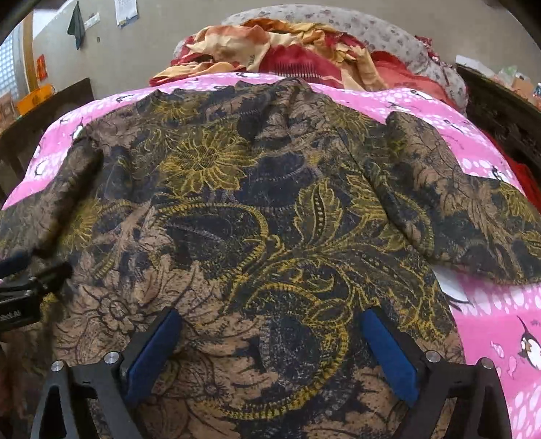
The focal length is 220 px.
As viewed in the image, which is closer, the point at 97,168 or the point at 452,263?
the point at 452,263

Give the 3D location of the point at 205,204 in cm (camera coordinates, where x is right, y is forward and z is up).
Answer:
(-4.7, 15.9, 1.2)

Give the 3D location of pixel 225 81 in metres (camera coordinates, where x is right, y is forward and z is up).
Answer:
(-0.081, 0.353, 0.259)

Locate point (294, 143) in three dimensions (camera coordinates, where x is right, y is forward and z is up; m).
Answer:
(0.022, 0.201, 0.071)

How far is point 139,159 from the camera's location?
215 mm

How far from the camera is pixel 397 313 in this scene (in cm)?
9.7

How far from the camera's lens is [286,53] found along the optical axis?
0.587 meters

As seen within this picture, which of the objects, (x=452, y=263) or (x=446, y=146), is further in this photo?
(x=446, y=146)

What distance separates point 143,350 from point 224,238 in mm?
88

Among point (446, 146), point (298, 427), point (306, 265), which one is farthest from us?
point (446, 146)

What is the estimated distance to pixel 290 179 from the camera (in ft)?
0.581

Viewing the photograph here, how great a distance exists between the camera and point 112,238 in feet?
0.473

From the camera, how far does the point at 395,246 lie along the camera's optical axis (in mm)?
132

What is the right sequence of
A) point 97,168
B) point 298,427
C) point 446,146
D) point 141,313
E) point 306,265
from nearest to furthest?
point 298,427 < point 141,313 < point 306,265 < point 446,146 < point 97,168

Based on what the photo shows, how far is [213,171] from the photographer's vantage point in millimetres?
179

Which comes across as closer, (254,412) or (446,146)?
(254,412)

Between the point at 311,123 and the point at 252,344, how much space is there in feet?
0.661

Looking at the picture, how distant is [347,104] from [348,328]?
0.931 feet

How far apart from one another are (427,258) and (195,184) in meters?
0.179

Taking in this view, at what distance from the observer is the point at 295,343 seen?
0.302 ft

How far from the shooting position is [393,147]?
18.6 cm

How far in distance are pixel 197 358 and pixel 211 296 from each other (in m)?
0.036

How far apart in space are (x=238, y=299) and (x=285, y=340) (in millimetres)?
34
